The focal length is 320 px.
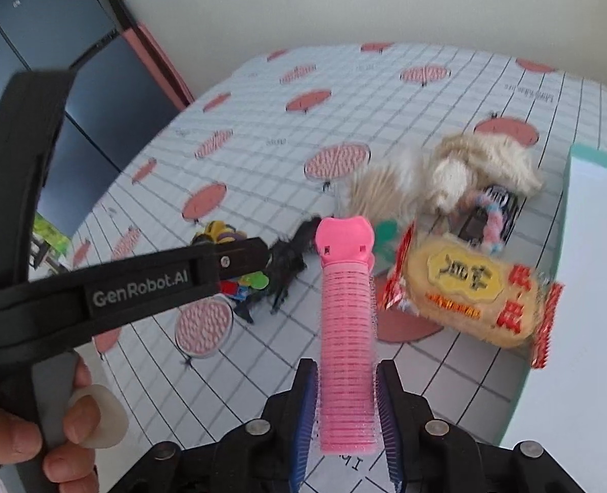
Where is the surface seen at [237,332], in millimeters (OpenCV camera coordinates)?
(-56, 70, 250)

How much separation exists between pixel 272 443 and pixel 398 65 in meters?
0.51

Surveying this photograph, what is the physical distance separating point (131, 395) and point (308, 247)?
0.24 m

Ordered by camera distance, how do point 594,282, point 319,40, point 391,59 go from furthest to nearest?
1. point 319,40
2. point 391,59
3. point 594,282

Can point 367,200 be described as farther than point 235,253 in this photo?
Yes

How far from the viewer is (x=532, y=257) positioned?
18.2 centimetres

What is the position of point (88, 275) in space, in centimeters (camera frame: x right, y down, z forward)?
(-5.8, 0.5, 7.0)

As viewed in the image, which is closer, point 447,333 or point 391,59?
point 447,333

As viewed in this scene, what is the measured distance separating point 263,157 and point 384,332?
10.97 inches

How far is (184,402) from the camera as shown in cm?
23.3

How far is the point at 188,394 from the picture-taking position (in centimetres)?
23.6

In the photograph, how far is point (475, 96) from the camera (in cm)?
31.0

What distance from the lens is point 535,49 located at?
0.33 metres

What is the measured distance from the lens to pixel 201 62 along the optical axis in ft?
3.71

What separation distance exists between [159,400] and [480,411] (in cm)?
26.6

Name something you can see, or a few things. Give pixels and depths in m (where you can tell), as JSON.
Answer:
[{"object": "pink hair roller", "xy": [346, 334], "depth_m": 0.119}, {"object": "yellow snack packet", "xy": [475, 288], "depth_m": 0.138}, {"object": "dark cabinet", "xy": [56, 6]}]

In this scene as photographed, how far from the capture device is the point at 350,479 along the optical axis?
151 mm

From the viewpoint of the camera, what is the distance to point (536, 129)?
24.7cm
